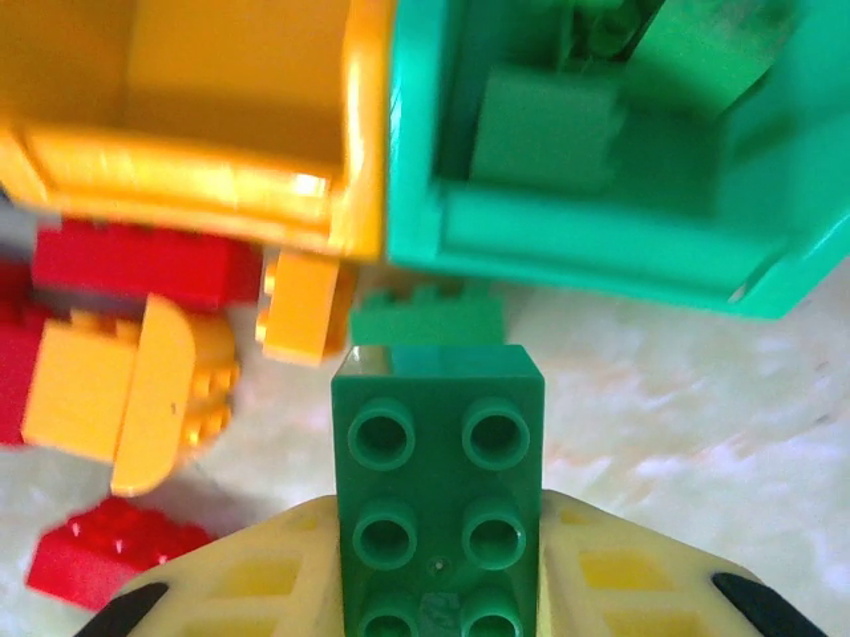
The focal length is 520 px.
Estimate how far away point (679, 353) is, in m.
0.185
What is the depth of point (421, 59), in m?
0.109
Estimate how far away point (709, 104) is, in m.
0.153
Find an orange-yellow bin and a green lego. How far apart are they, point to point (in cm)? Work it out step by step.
Orange-yellow bin: at (205, 116), depth ≈ 18.8 cm
Green lego: at (438, 425), depth ≈ 7.5 cm
Gap across the image ≈ 12.3 cm
Depth gap = 18.8 − 7.5 = 11.3 cm
Distance = √(gap across the image² + depth gap²) = √(12.3² + 11.3²) = 16.7 cm
